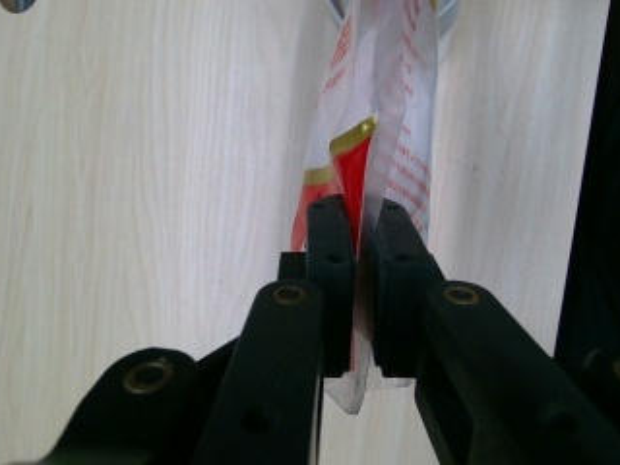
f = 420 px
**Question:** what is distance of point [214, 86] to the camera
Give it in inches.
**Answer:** 14.5

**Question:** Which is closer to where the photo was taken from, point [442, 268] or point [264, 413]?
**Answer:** point [264, 413]

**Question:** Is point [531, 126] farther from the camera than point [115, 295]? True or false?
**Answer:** False

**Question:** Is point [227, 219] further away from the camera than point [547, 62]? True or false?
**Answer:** True

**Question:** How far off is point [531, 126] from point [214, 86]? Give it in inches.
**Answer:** 10.3

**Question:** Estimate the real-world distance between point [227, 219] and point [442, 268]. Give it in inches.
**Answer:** 7.4

